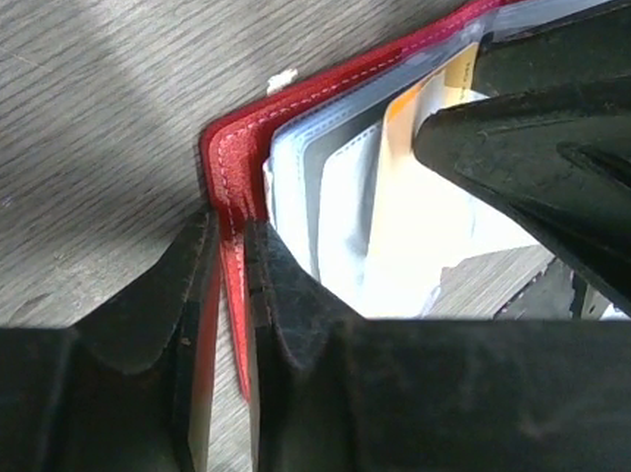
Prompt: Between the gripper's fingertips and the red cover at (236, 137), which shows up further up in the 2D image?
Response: the red cover at (236, 137)

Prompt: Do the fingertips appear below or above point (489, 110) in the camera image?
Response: below

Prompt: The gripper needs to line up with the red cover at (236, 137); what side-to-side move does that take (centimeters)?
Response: 0.3 cm to the right

